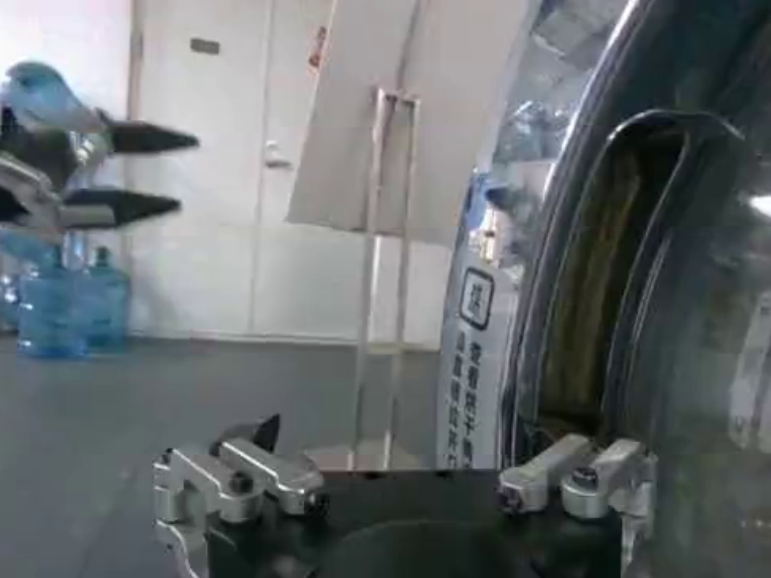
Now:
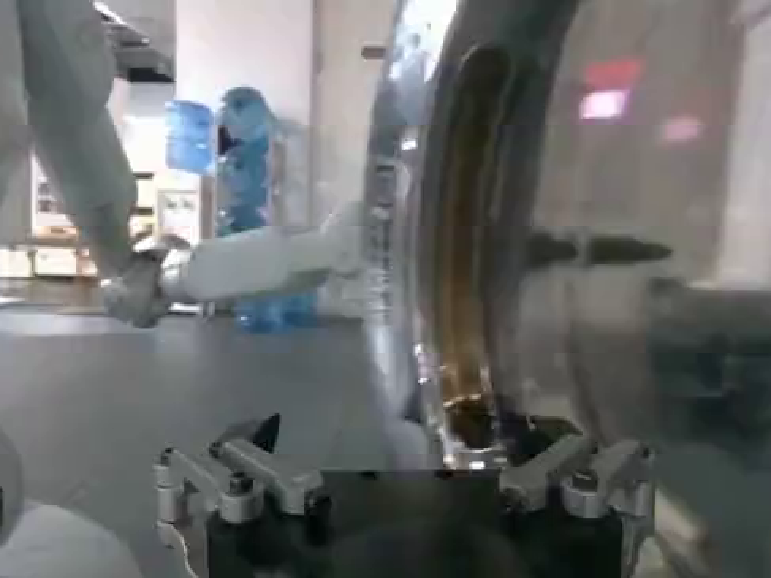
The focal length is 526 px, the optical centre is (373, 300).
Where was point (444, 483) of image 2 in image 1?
on the gripper
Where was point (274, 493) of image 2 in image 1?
on the gripper
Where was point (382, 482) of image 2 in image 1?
on the gripper
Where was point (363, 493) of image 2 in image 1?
on the gripper
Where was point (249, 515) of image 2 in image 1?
on the gripper
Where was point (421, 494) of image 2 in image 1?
on the gripper
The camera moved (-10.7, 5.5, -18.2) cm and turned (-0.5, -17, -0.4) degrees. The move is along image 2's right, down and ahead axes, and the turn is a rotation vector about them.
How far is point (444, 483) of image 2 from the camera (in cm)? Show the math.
In image 1: it moves with the camera, so can't triangulate
Depth ≈ 15.0 cm
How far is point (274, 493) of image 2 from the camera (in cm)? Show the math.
In image 1: it moves with the camera, so can't triangulate
Depth ≈ 13.9 cm
